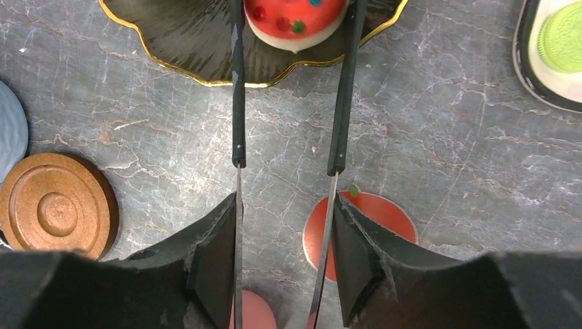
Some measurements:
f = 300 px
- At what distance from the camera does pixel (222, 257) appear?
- 3.8in
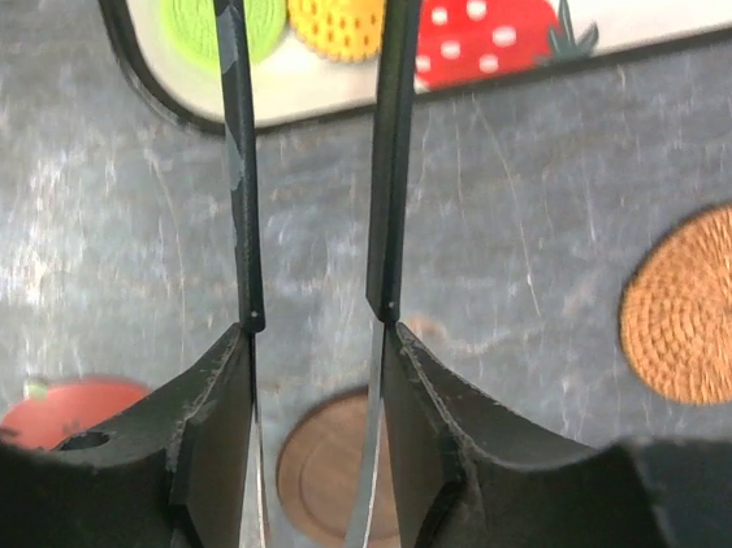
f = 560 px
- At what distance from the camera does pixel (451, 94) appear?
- 8.5in
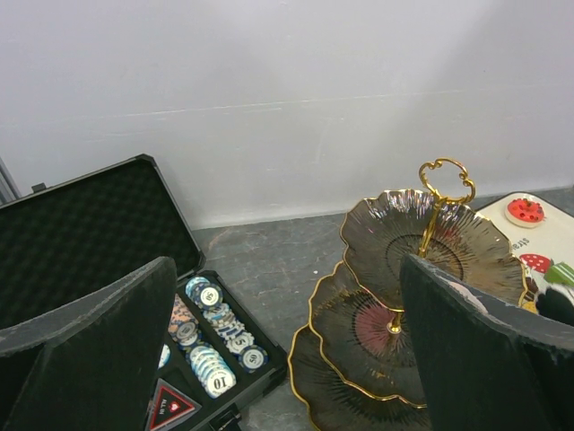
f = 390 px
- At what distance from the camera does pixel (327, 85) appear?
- 26.1in
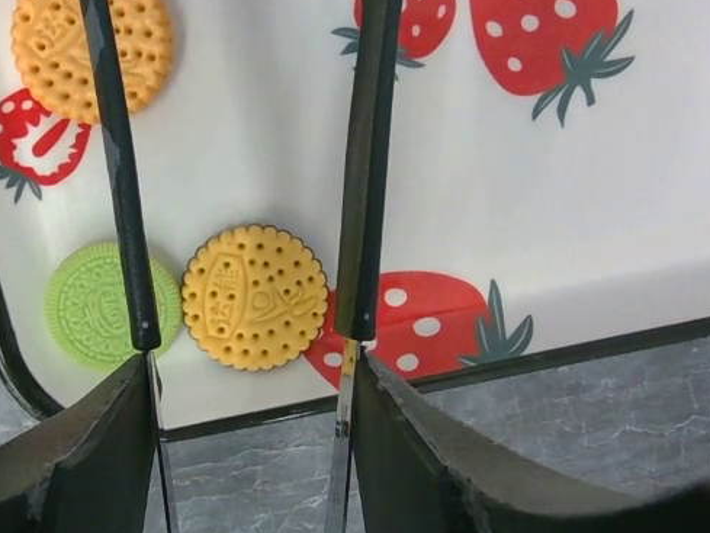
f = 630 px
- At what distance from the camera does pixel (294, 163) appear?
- 8.2in
